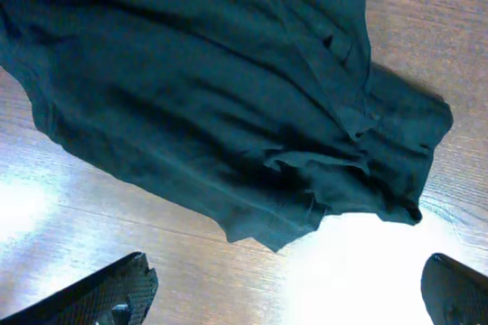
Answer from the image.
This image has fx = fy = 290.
the cloth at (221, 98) camera distance - 27 cm
pre-approach end effector alignment for the cloth - left: 6 cm and up: 1 cm
